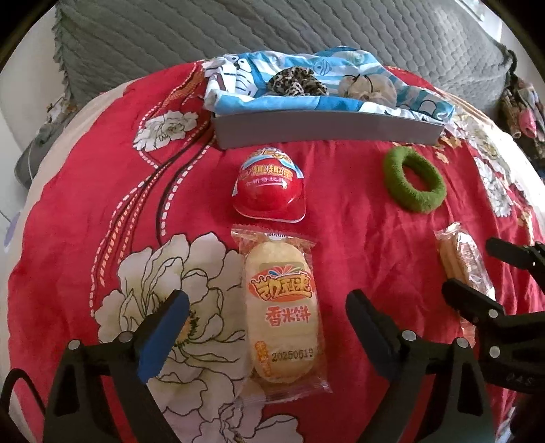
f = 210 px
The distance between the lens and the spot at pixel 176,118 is 22.4 centimetres.
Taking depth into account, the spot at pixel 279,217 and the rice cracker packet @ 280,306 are 6.0 centimetres apart.
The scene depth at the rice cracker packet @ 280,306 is 10.2 centimetres.
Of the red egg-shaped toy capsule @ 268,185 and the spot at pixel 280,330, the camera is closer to the spot at pixel 280,330.
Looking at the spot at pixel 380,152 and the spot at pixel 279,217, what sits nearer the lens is the spot at pixel 279,217.
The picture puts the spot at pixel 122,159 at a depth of 18.1 centimetres.
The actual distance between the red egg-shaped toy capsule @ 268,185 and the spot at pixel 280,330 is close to 8.6 centimetres.
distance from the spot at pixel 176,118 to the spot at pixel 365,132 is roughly 23.1 centimetres
